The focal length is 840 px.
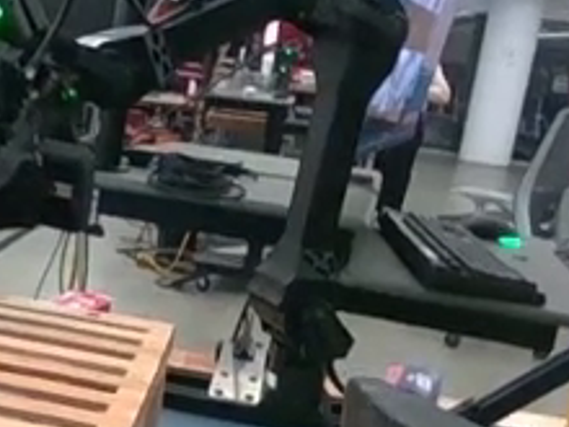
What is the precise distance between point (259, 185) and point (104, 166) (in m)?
0.25

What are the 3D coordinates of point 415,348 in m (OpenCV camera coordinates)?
(0.363, 0.398, 2.591)

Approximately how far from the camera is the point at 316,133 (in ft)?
2.63

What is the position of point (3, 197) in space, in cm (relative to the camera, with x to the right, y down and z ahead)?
(-18.8, -1.1, 54.1)

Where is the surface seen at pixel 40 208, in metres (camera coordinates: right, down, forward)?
(-0.170, -0.004, 0.565)

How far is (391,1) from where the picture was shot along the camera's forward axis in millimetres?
777

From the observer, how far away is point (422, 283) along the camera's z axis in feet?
4.14

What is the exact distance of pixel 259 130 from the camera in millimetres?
3635

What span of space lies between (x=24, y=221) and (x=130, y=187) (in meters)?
0.72

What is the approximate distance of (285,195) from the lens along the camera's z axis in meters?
1.34

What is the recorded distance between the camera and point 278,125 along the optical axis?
3.58 m

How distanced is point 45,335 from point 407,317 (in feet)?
2.56

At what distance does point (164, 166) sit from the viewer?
1.34m

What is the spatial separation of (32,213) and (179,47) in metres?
0.21

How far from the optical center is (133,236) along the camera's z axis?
13.237 feet

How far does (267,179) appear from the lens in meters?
1.43

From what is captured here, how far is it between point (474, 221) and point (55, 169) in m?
1.26
